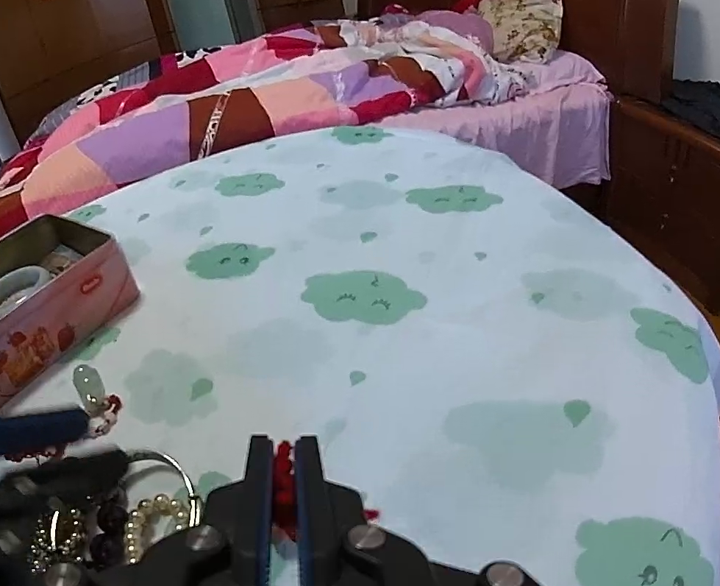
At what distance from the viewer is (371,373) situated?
203mm

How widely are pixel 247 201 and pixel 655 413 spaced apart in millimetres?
330

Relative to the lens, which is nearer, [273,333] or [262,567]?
[262,567]

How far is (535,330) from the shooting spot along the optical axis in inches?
8.20

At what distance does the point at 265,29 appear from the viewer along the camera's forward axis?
2835 mm

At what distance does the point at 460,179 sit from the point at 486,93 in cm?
89.5

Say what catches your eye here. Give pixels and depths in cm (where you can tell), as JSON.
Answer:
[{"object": "patchwork quilt", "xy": [259, 96], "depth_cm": 94.7}, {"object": "pink tin box", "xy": [47, 333], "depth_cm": 22.6}, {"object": "nightstand", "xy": [688, 186]}, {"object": "red cord", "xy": [284, 481]}, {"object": "jade pendant", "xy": [89, 380], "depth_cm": 21.6}]

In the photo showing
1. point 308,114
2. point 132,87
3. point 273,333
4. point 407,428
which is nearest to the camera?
point 407,428

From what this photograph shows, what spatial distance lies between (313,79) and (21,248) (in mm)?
880

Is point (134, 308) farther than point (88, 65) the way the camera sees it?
No

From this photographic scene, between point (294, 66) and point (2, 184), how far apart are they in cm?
92.0

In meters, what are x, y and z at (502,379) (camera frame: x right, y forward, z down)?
(0.063, 0.188, 0.036)

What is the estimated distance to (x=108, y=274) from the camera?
25.8cm

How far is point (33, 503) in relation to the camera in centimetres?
9.8

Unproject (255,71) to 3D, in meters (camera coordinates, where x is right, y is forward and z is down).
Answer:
(-0.259, 1.106, -0.613)

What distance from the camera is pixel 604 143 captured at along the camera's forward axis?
3.892ft

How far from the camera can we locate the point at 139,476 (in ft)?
0.55

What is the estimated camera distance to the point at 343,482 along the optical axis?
16.0cm
